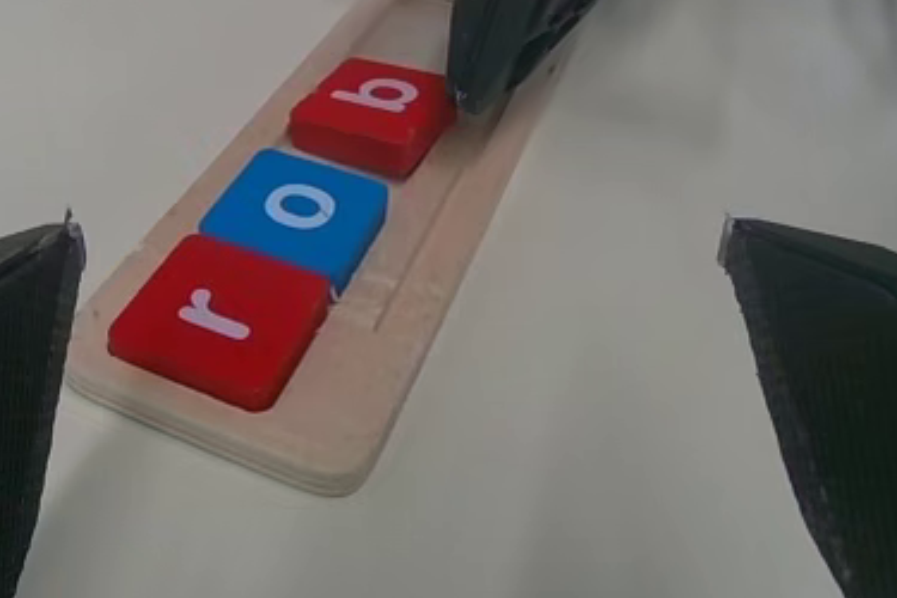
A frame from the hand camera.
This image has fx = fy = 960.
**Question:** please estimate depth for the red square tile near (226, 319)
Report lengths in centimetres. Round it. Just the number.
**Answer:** 17

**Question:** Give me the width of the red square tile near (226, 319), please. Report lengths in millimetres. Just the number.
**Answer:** 32

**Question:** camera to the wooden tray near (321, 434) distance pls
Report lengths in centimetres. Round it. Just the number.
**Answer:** 16

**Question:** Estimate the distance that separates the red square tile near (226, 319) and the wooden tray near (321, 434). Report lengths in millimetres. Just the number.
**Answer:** 27

